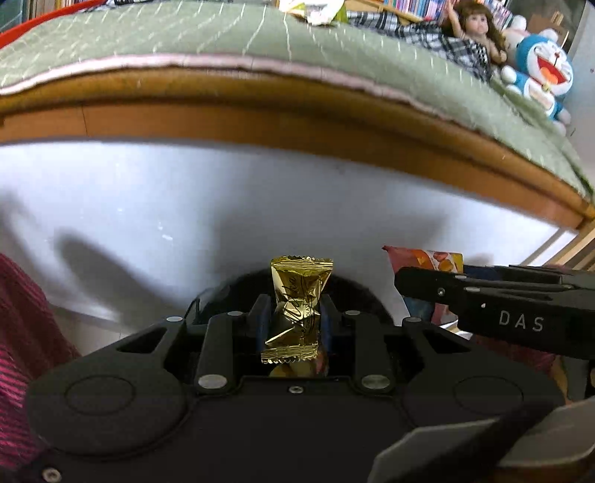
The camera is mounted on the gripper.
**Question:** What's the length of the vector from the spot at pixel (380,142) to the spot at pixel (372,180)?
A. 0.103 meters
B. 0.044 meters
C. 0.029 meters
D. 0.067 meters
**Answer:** D

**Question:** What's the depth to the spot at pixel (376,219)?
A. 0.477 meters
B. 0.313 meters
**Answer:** B

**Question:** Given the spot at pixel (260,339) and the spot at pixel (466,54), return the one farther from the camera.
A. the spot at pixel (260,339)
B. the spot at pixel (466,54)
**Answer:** B

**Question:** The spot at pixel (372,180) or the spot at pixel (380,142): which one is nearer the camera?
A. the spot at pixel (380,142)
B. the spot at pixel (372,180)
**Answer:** A

